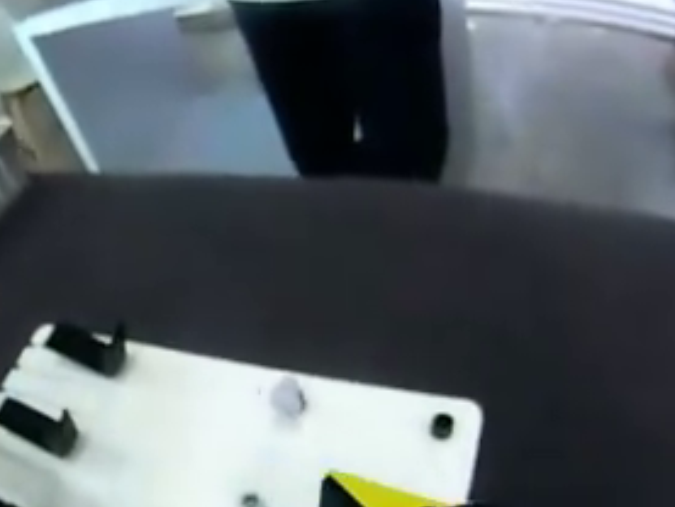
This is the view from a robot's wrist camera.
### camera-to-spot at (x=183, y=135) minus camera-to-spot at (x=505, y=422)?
Approximately 158 cm

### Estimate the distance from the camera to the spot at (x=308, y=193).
Approximately 40 cm

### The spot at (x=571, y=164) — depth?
Approximately 151 cm

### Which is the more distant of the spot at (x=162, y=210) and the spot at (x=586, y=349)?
The spot at (x=162, y=210)

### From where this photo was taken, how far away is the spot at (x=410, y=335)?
Approximately 30 cm

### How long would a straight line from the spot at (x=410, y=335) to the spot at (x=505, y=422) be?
Approximately 8 cm

